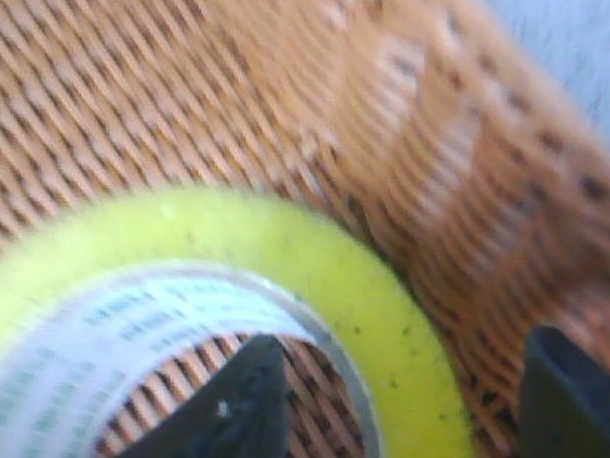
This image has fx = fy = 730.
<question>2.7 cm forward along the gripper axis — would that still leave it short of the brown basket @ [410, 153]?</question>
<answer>yep</answer>
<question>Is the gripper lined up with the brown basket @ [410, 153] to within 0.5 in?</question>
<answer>nope</answer>
